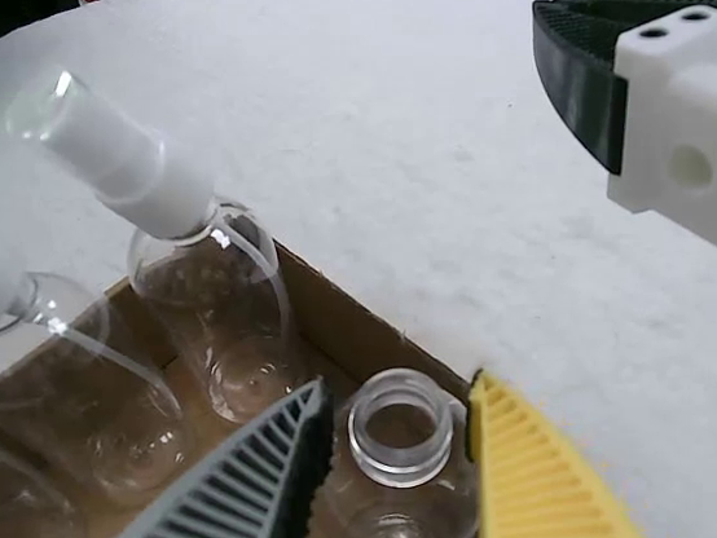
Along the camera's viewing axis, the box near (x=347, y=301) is 7.9 inches out.
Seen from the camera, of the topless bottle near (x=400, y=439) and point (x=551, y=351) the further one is point (x=551, y=351).
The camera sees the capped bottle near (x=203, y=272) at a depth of 6.4 inches.
